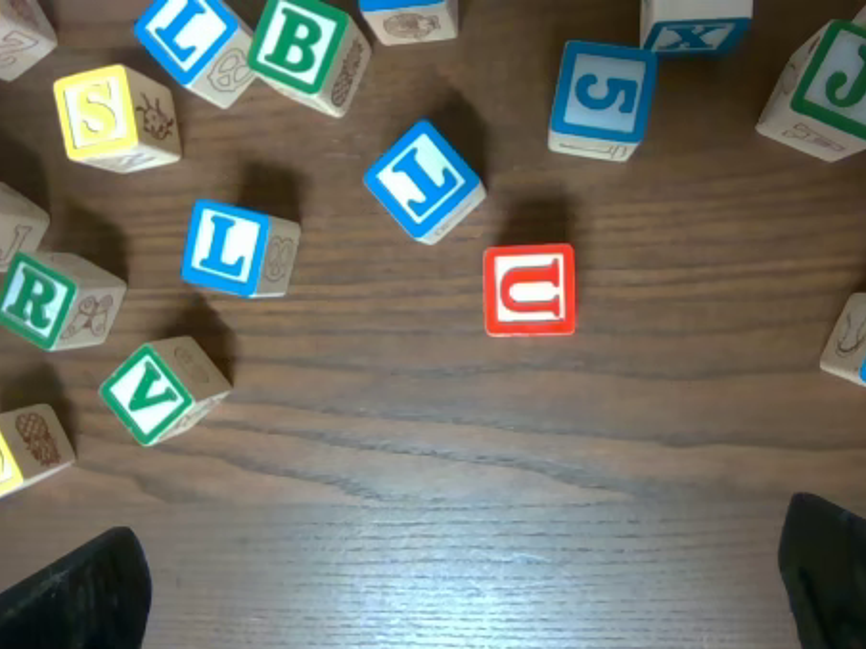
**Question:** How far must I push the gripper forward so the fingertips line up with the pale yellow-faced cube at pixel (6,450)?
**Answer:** 13.1 centimetres

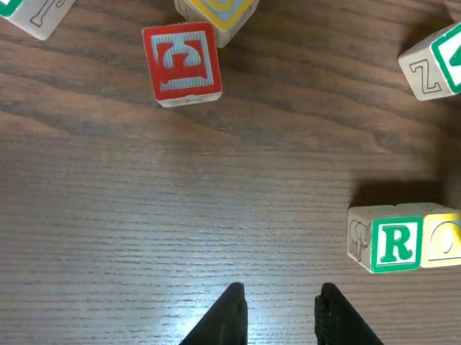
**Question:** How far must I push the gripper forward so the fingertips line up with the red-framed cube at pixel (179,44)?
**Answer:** 7.9 centimetres

